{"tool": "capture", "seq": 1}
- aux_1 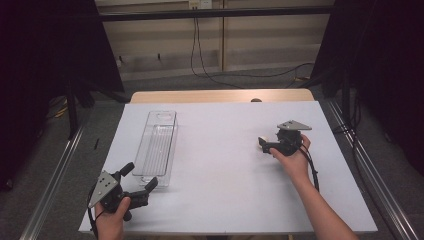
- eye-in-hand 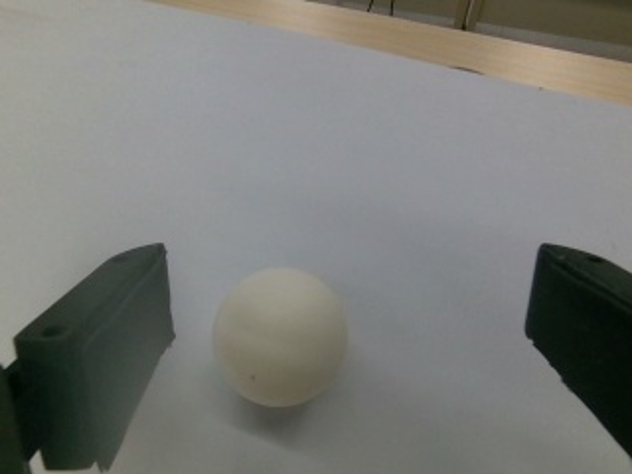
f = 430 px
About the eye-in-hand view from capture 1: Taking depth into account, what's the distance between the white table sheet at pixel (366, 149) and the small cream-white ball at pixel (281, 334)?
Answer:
13.0 centimeters
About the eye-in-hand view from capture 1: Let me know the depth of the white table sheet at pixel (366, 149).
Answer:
21.9 centimeters
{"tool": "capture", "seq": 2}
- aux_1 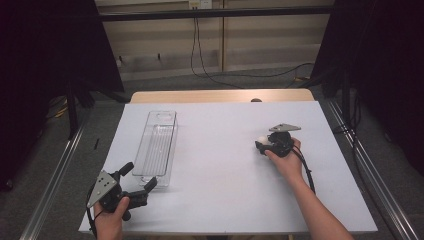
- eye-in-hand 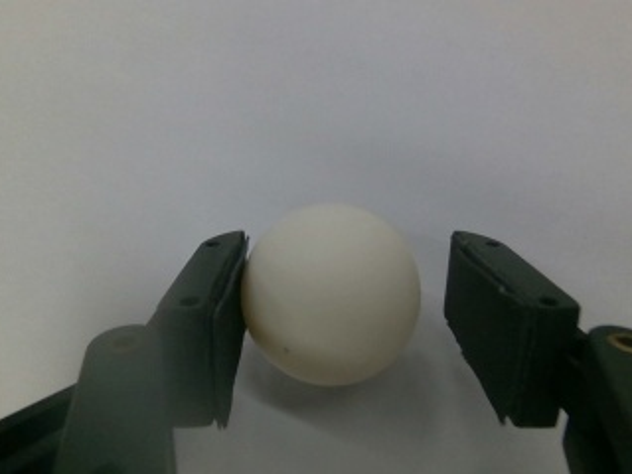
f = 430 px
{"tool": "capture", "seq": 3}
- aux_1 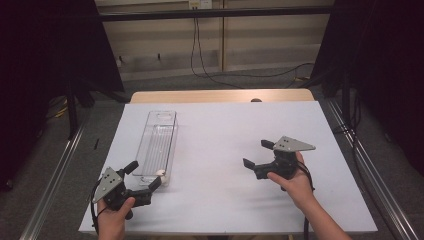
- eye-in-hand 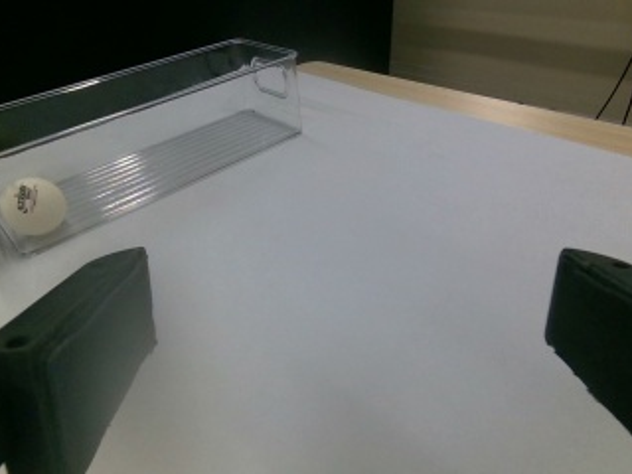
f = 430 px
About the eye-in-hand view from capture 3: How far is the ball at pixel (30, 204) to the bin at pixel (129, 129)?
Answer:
8.0 centimeters
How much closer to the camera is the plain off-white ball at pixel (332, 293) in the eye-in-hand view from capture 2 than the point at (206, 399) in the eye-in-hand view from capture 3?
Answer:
11.2 centimeters
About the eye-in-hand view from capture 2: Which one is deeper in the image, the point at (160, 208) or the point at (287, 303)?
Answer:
the point at (160, 208)
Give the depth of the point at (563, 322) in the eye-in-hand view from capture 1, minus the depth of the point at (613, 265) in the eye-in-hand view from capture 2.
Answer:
-3.6 centimeters
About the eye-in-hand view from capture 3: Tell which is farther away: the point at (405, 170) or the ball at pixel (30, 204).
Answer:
the point at (405, 170)
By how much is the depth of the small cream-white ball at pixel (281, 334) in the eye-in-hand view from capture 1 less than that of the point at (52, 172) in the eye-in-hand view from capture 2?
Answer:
3.2 centimeters
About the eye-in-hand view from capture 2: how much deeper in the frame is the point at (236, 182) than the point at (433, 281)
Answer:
2.1 centimeters
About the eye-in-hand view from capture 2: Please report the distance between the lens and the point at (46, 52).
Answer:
18.6 centimeters
